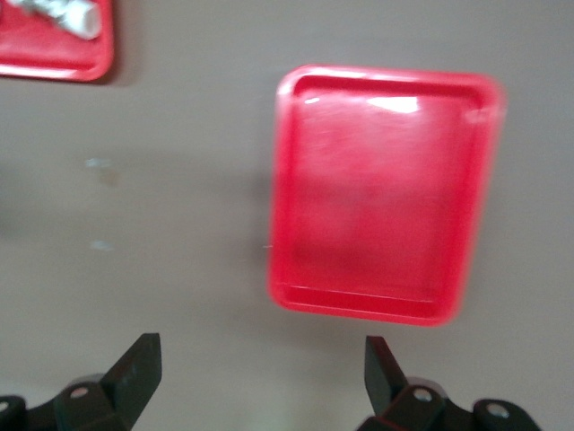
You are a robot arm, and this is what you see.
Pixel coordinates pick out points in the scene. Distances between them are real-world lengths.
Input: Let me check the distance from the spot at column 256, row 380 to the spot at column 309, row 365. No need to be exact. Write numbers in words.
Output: Ten centimetres
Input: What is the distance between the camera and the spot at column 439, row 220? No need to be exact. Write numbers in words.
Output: Forty-eight centimetres
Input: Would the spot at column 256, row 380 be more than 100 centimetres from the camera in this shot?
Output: No
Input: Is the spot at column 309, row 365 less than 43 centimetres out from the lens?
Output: No
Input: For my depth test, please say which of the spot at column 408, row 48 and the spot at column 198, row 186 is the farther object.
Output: The spot at column 198, row 186
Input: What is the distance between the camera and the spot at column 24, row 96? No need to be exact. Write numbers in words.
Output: Fifty centimetres
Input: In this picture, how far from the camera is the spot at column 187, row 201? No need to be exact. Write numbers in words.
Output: Fifty-one centimetres
